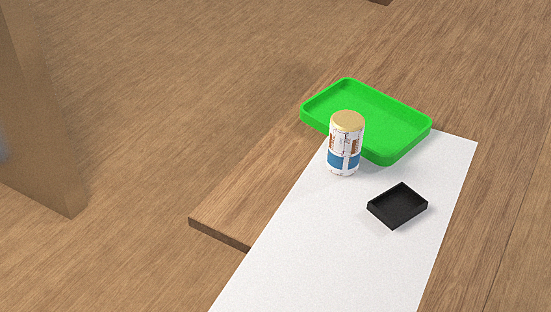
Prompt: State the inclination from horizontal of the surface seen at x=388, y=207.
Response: Approximately 0 deg.

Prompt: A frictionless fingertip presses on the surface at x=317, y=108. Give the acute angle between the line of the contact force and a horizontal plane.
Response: Approximately 90 deg.

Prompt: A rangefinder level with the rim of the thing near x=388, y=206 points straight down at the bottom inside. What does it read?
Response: Approximately 1.5 centimeters.

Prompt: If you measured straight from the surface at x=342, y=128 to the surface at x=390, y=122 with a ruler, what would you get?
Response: Approximately 23.8 centimeters.

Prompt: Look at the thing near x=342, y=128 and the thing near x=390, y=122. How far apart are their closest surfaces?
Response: Approximately 2.0 centimeters.

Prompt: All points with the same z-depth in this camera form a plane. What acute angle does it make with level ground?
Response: Approximately 48 deg.

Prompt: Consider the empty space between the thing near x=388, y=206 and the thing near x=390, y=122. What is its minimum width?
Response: Approximately 6.4 centimeters.

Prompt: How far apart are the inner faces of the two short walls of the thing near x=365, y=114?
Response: Approximately 23.5 centimeters.

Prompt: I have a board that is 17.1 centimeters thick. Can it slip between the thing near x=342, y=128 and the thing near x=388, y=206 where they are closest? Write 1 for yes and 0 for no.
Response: 0

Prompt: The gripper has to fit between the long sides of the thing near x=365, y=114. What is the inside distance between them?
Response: Approximately 17.0 centimeters.

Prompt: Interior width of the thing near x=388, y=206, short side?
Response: Approximately 6.0 centimeters.

